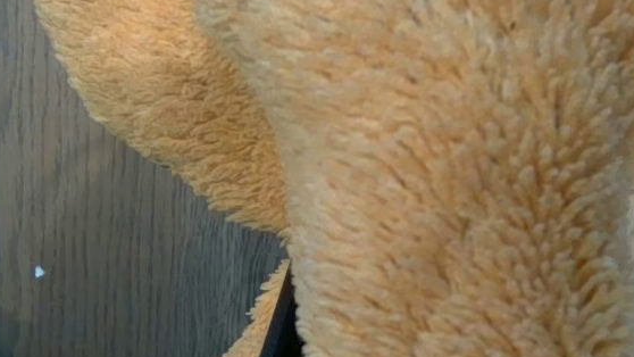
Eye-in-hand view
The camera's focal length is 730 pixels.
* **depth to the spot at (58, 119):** 0.47 m
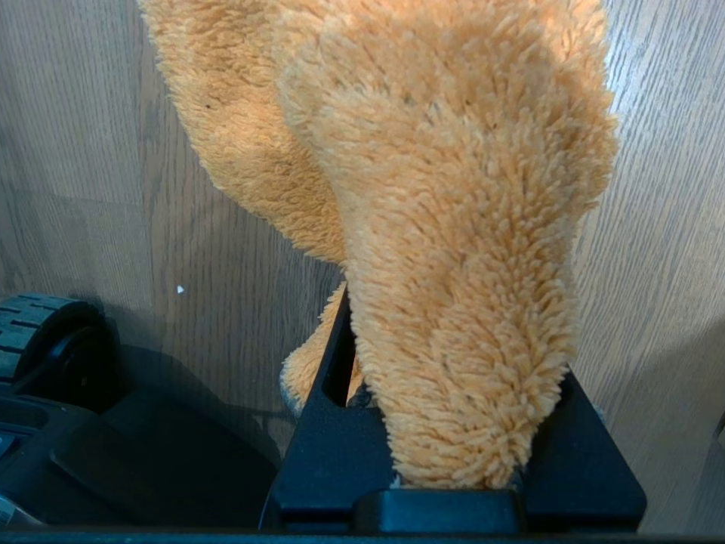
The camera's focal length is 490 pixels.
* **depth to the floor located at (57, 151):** 0.46 m
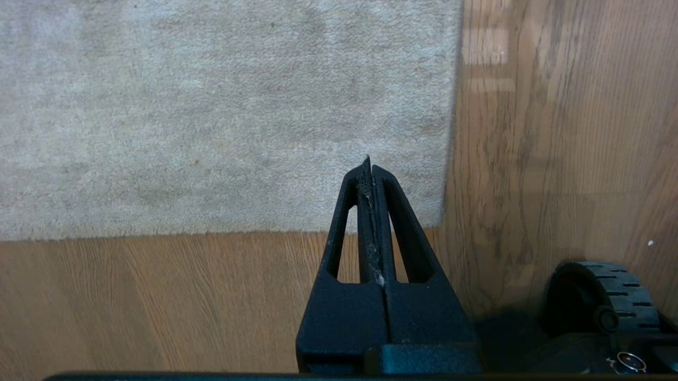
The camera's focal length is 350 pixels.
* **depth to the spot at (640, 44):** 0.41 m
